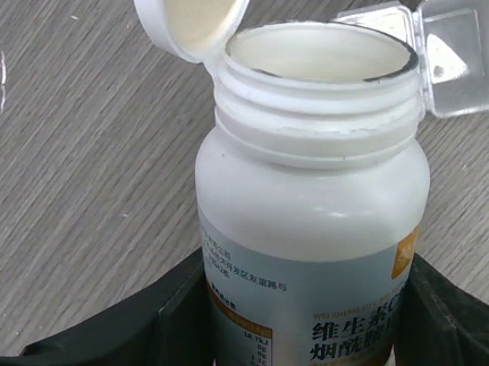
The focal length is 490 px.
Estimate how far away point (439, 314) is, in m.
0.093
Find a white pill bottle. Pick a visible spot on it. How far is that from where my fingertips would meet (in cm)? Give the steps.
Where the fingertips would meet: at (301, 257), depth ≈ 14.9 cm
White pill bottle: at (310, 164), depth ≈ 8.3 cm
Ahead = object depth - fingertip depth = 8.3 - 14.9 = -6.6 cm
Right of the fingertips ≈ 0.3 cm
Down from the fingertips ≈ -2.4 cm
Straight-line distance = sqrt(ahead^2 + right^2 + down^2) = sqrt((-6.6)^2 + 0.3^2 + (-2.4)^2) = 7.0 cm
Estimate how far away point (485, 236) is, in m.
0.180
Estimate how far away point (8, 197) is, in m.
0.207
